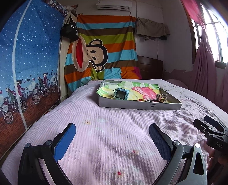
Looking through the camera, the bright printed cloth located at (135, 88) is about 47.8 cm away.
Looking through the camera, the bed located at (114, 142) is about 15.4 cm away.
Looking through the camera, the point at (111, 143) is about 15.1 cm away.
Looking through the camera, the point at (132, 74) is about 136.0 cm away.
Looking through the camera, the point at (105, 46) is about 144.3 cm away.
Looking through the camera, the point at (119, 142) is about 15.7 cm away.
